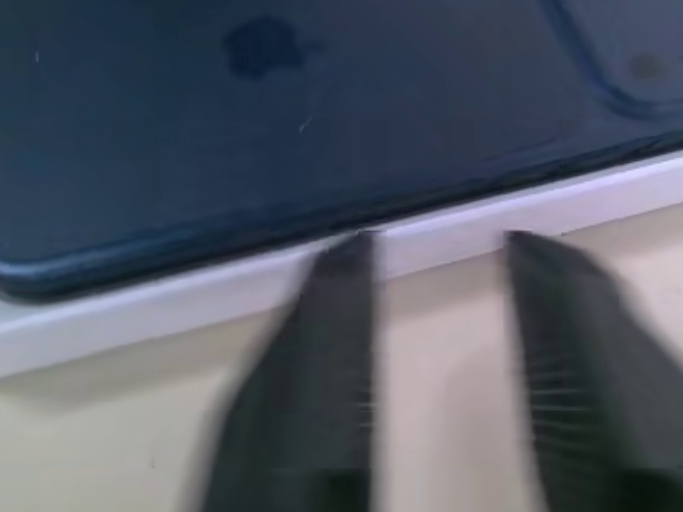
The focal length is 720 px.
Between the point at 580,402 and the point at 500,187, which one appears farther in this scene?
the point at 500,187

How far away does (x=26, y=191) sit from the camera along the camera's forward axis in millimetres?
120

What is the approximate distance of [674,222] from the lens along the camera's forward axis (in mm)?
143

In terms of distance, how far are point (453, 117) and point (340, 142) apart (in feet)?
0.069

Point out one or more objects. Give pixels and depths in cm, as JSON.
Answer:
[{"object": "phone", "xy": [331, 71], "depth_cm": 12.5}]

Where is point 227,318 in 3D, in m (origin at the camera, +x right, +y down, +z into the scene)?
(-0.018, 0.010, 0.118)

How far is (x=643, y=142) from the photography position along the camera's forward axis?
0.127 m

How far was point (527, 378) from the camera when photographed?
8.4 cm

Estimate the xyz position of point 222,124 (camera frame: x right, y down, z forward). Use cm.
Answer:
(-1.9, -2.2, 11.7)

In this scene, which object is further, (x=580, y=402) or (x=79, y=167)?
(x=79, y=167)

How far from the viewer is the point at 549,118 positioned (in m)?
0.124

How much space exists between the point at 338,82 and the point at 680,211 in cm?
7.7

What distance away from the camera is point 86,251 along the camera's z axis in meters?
0.118

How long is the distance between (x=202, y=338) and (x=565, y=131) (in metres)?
0.071

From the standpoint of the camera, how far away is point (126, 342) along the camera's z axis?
0.123 meters

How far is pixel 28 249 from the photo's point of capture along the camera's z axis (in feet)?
0.378

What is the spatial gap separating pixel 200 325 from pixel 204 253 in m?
0.012
